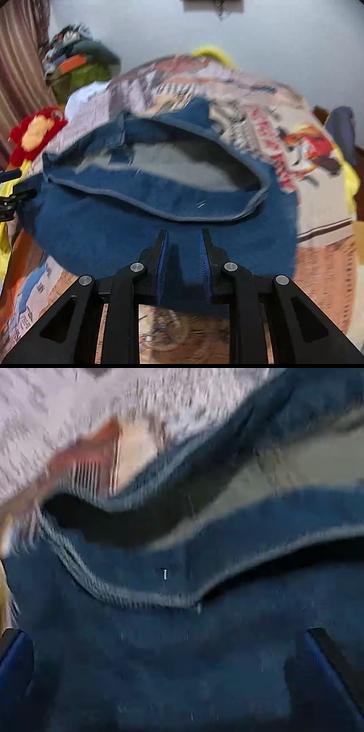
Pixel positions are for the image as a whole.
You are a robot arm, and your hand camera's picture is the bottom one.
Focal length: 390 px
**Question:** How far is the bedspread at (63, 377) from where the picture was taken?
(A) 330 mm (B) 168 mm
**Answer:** A

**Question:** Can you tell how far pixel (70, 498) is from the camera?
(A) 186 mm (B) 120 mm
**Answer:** A

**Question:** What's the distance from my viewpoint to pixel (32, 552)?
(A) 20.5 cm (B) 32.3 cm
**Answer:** A

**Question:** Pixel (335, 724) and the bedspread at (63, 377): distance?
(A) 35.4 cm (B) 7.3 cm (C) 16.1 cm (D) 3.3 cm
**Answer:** A

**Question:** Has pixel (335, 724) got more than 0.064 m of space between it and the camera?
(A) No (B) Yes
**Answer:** B

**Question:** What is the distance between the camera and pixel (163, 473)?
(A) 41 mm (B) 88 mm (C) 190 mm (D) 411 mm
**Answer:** C

